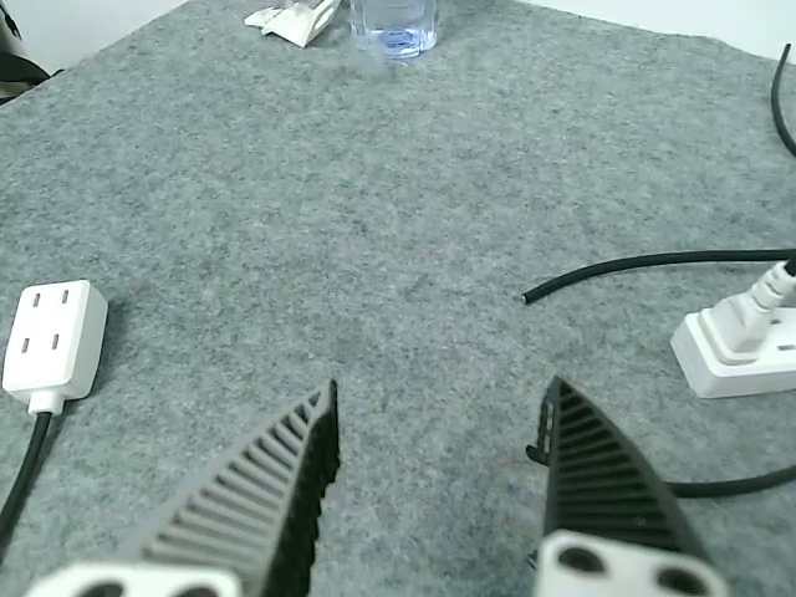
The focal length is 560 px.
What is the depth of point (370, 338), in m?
0.243
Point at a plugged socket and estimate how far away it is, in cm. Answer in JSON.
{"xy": [735, 348], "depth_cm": 20.4}
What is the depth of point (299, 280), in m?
0.265
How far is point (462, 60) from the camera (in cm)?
38.6
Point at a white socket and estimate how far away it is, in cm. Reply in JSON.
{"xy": [50, 335], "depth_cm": 22.7}
